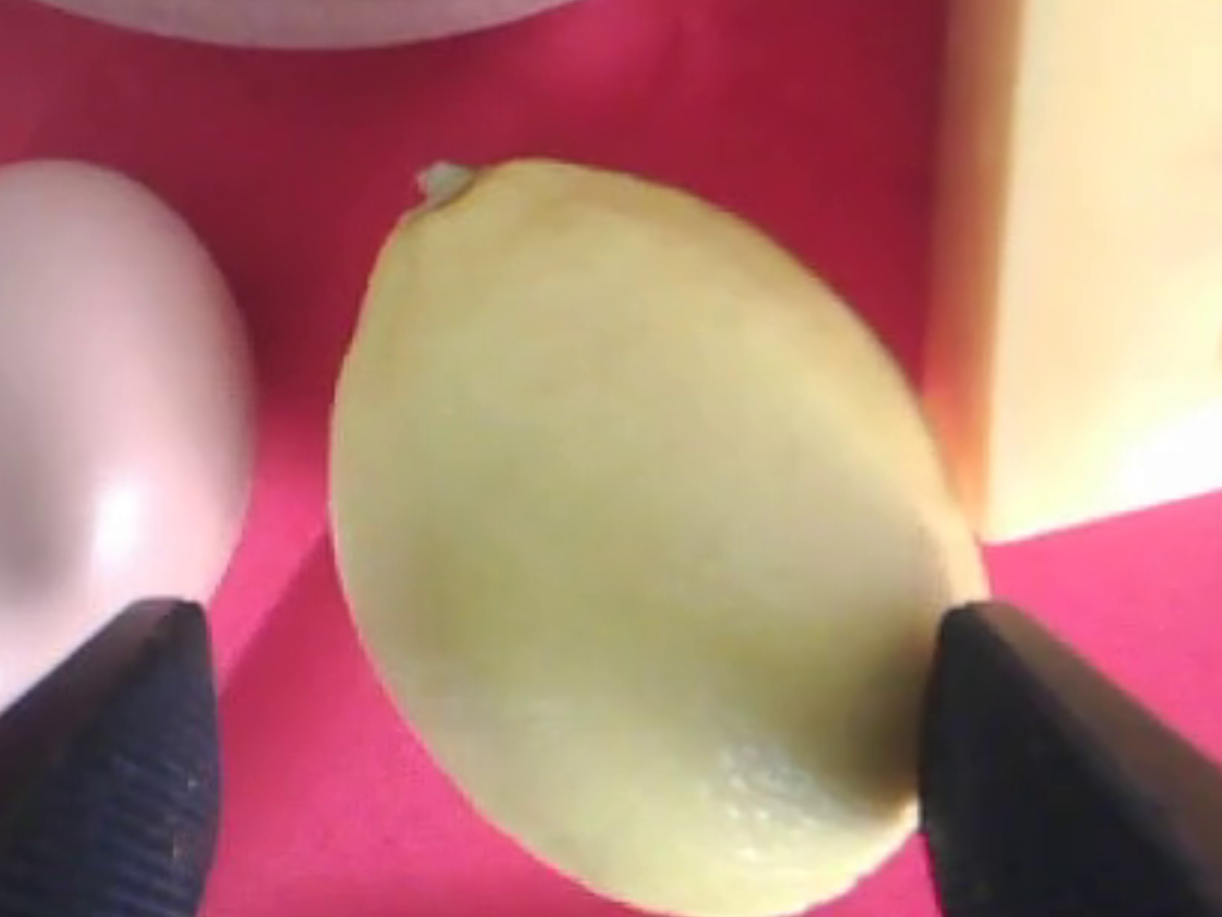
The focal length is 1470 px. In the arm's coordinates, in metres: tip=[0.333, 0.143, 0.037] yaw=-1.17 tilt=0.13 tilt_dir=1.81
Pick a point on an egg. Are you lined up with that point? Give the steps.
Egg: at (37, 383)
Spot straight below the gripper: (583, 709)
Gap right in the image ≈ -0.052 m
Gap up in the image ≈ 0.018 m
Image right, in the arm's axes = (cos(yaw), sin(yaw)) = (cos(-1.17), sin(-1.17)) = (0.390, -0.921)
Image up, in the arm's axes = (-sin(yaw), cos(yaw)) = (0.921, 0.390)
Move = gap right × image right + gap up × image up = -0.052 × (0.390, -0.921) + 0.018 × (0.921, 0.390) = (-0.004, 0.055) m
Target = tip + move = (0.333, 0.143) + (-0.004, 0.055) = (0.329, 0.198) m
Length of the move = √((-0.004)² + 0.055²) = 0.055 m
Lined up (within 0.02 m)? 0.055 ≥ 0.02, so no
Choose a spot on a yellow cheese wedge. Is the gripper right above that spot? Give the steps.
Yellow cheese wedge: at (1217, 279)
Spot straight below the gripper: (583, 709)
Gap right in the image ≈ 0.050 m
Gap up in the image ≈ 0.034 m
Image right, in the arm's axes = (cos(yaw), sin(yaw)) = (cos(-1.17), sin(-1.17)) = (0.390, -0.921)
Image up, in the arm's axes = (-sin(yaw), cos(yaw)) = (0.921, 0.390)
Move = gap right × image right + gap up × image up = 0.050 × (0.390, -0.921) + 0.034 × (0.921, 0.390) = (0.051, -0.033) m
Target = tip + move = (0.333, 0.143) + (0.051, -0.033) = (0.384, 0.110) m
Length of the move = √(0.051² + (-0.033)²) = 0.061 m
Lined up (within 0.02 m)? 0.061 ≥ 0.02, so no
